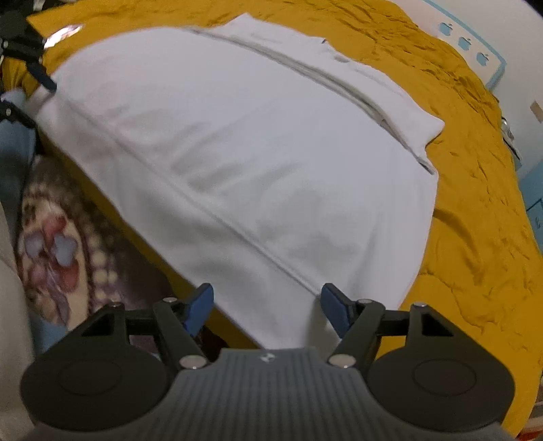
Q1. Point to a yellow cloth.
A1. 475,203

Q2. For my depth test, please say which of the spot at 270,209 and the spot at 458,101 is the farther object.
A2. I think the spot at 458,101.

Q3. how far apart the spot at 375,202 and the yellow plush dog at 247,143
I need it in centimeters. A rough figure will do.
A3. I don't see the yellow plush dog anywhere in the frame.

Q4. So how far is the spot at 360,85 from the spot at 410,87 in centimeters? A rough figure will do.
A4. I get 27 centimeters.

